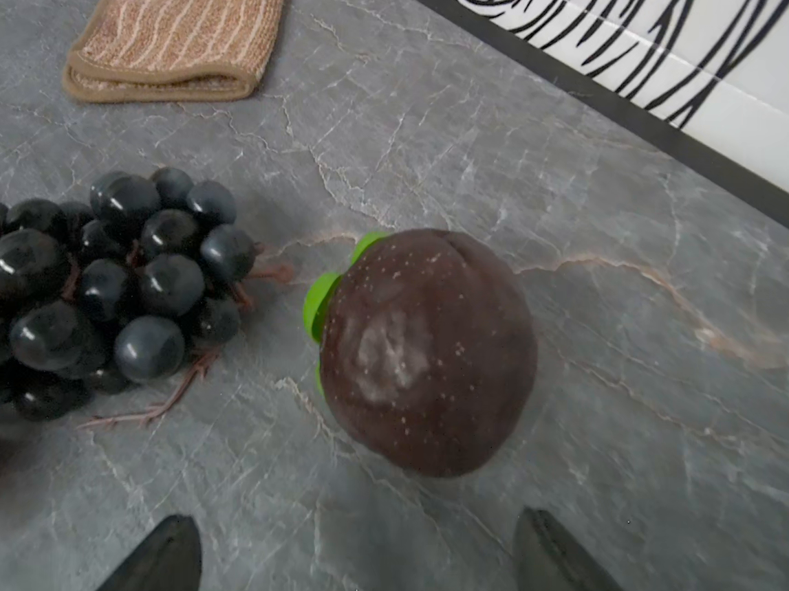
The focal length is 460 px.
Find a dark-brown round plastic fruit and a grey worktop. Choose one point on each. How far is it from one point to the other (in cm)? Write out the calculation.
Dark-brown round plastic fruit: pixel (425, 354), depth ≈ 10.4 cm
Grey worktop: pixel (745, 505), depth ≈ 13.2 cm
Offset in the image plane ≈ 10.6 cm
Depth offset = 13.2 - 10.4 = 2.8 cm
Total distance = sqrt(offset in the image plane^2 + depth offset^2) = sqrt(10.6^2 + 2.8^2) = 11.0 cm
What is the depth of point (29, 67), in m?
0.27
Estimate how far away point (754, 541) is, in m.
0.13
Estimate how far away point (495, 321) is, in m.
0.11
